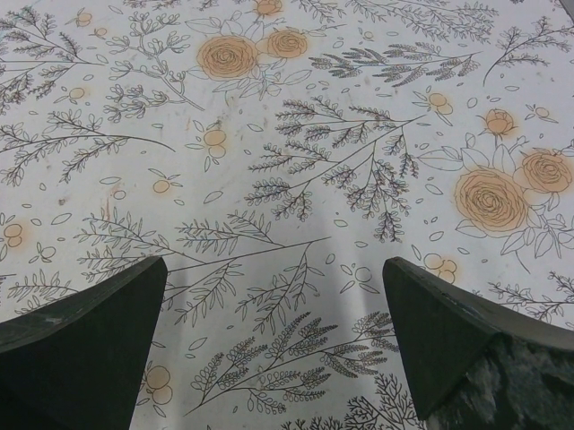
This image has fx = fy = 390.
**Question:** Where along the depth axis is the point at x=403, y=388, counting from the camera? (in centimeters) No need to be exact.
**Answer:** Looks like 17 cm.

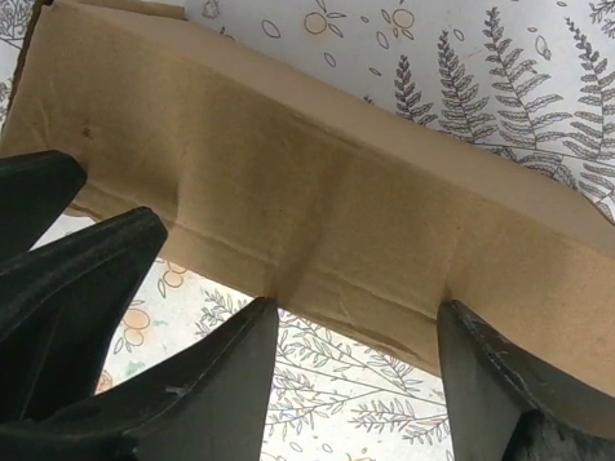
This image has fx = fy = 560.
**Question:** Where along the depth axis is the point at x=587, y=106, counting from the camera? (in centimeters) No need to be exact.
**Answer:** Looks like 21 cm.

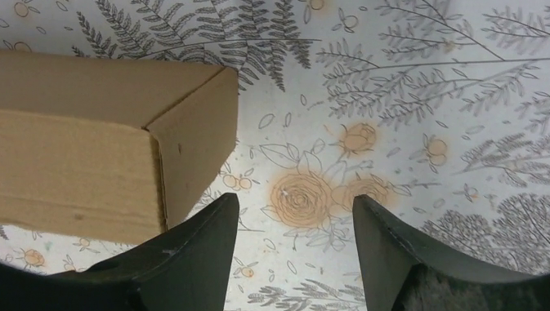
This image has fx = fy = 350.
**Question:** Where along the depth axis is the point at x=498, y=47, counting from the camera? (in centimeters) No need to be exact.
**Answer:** Looks like 17 cm.

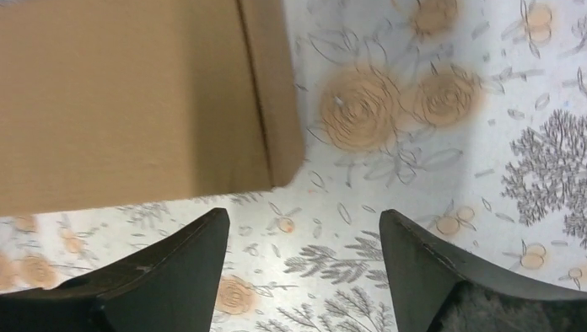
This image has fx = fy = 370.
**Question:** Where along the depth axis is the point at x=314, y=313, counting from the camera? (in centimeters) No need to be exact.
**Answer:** Looks like 22 cm.

